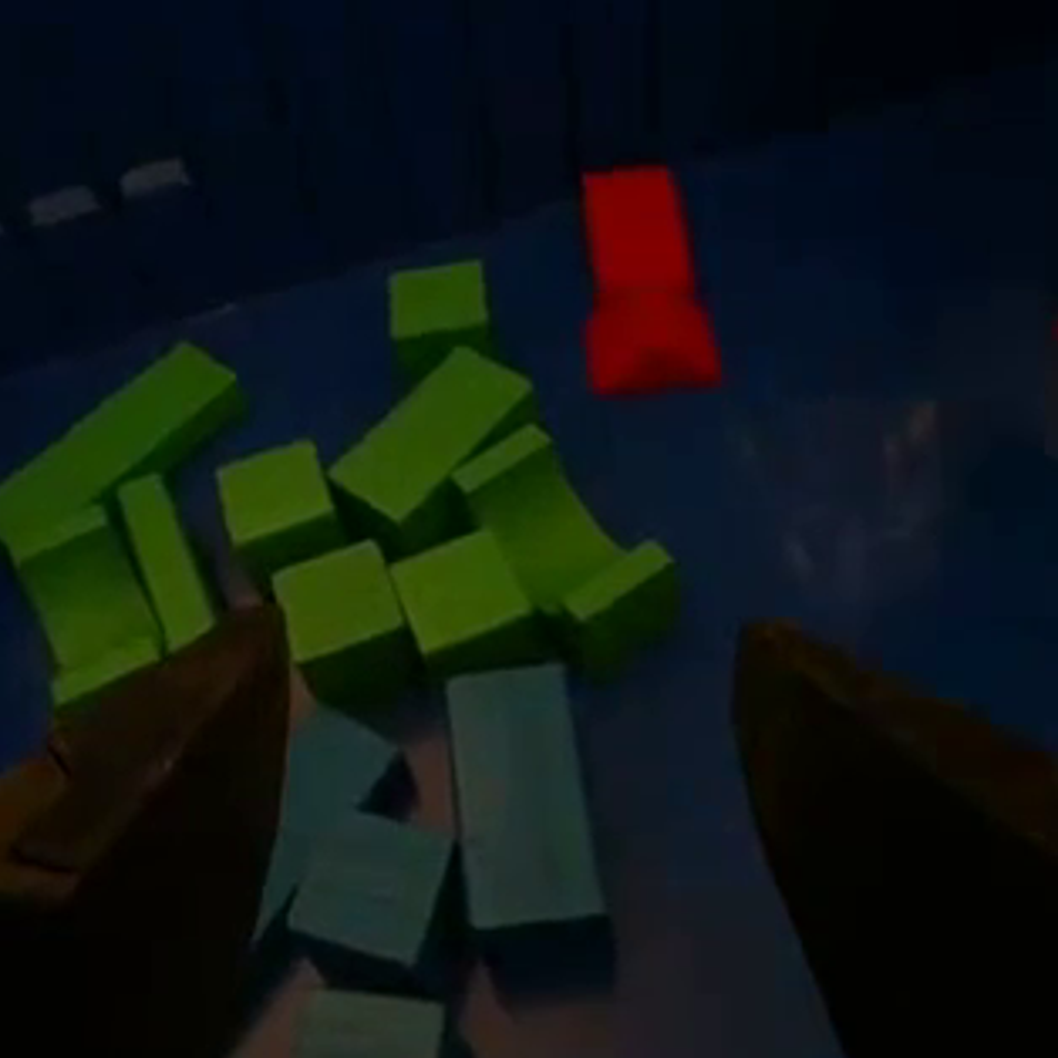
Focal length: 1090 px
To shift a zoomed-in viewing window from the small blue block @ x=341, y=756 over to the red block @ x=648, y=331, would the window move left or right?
Right.

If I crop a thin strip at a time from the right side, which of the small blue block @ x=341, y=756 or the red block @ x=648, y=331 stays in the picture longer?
The small blue block.

